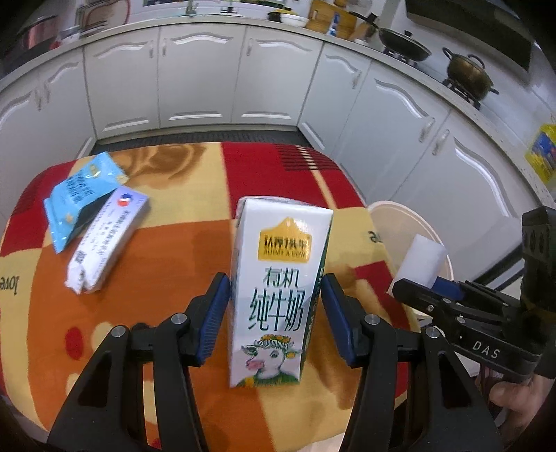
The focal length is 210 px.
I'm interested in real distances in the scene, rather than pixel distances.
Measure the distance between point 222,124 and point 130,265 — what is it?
1299 millimetres

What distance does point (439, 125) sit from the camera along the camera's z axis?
1.599 feet

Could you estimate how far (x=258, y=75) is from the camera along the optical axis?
1.02 metres

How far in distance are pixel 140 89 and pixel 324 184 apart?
1.21 m

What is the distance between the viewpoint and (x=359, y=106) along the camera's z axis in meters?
0.82

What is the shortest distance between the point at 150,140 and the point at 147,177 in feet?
3.78

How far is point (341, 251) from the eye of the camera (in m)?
0.23

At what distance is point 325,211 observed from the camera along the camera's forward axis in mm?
105

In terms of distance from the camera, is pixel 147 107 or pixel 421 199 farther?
pixel 147 107

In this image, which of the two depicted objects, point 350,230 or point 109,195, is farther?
point 350,230

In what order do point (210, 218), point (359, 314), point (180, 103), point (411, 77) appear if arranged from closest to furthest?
point (359, 314) → point (210, 218) → point (411, 77) → point (180, 103)

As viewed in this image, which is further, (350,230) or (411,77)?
(411,77)

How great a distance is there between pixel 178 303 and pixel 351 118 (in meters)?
1.05

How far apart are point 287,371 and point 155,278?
0.448ft

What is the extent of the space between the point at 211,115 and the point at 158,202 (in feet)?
3.86

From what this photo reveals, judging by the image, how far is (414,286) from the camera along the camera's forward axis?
13.2 cm

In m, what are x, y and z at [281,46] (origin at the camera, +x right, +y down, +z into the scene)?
(0.033, -1.020, 0.888)

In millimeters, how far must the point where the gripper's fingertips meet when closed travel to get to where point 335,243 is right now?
128

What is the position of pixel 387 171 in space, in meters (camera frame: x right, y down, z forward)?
(0.456, -0.227, 0.768)

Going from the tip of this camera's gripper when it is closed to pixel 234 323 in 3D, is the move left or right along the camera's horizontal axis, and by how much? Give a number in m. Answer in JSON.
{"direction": "left", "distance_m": 0.022}

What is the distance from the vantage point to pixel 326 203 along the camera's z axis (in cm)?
27.3

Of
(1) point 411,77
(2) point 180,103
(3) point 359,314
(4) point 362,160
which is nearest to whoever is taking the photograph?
(3) point 359,314

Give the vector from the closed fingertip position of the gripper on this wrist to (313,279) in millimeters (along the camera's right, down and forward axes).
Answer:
(20, -8, -23)

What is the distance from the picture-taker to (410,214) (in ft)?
1.44

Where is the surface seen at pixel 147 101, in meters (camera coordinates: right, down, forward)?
(-0.742, -0.728, 0.915)

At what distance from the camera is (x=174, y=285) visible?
170 mm

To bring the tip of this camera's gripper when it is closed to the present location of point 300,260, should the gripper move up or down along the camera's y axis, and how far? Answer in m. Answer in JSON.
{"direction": "up", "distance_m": 0.019}
